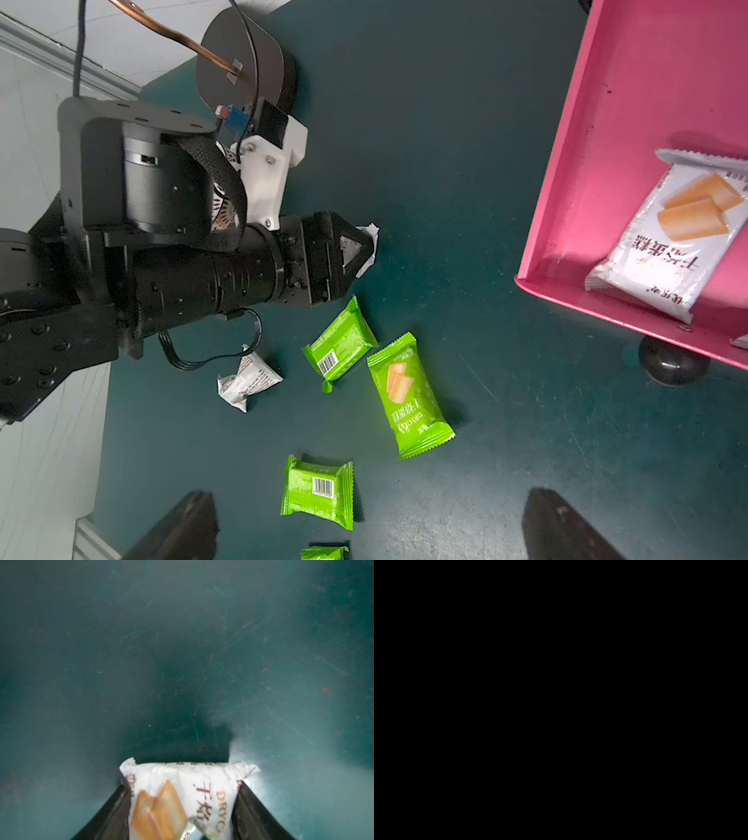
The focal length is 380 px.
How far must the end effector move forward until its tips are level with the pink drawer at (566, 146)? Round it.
Roughly 0.17 metres.

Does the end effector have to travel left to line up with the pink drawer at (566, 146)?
No.

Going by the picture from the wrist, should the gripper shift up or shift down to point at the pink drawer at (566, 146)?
Up.

